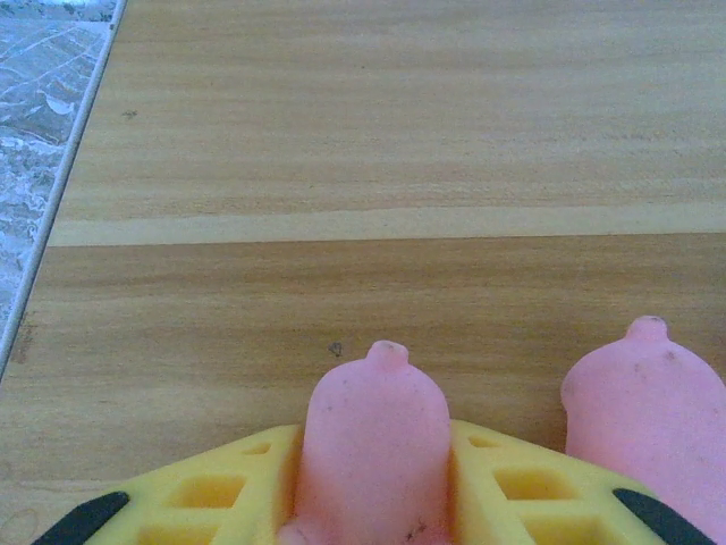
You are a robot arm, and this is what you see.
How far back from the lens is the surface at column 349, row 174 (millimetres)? Depth: 134 millimetres.
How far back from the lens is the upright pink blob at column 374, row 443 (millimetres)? Depth: 72 millimetres.
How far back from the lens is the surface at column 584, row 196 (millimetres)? Depth: 128 millimetres.
